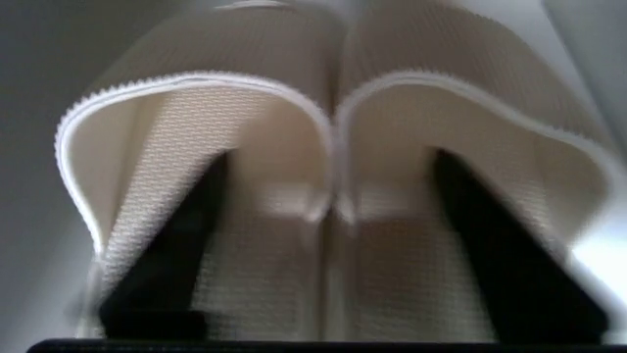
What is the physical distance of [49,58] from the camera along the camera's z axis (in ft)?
0.756

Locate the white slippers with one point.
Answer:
(332,108)

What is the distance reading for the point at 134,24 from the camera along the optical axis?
22.5cm

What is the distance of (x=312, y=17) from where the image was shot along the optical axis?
0.213 m

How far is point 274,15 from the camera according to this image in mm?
201

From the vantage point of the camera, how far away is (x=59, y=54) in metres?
0.231

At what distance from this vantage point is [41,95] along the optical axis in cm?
22.0

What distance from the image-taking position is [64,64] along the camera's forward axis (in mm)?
231
